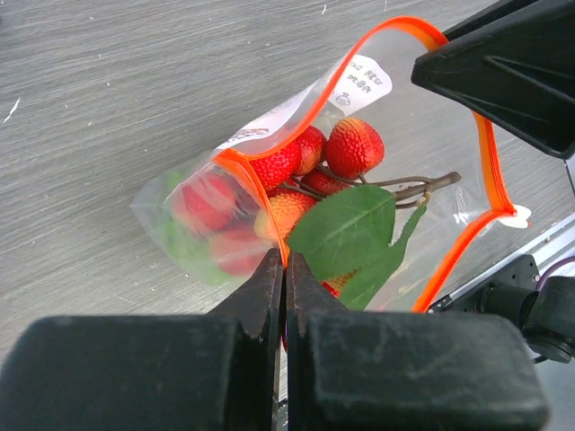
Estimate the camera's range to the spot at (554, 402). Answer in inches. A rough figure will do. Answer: Its depth is about 21 in.
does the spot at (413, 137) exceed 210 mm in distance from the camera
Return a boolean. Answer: True
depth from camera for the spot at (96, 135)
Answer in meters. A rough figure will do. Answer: Roughly 0.33 m from the viewpoint.
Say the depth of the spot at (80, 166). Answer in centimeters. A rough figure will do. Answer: Around 33 cm.
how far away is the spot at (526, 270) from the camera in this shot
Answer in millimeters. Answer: Somewhere near 514 mm.
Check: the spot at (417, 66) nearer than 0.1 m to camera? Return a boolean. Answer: False
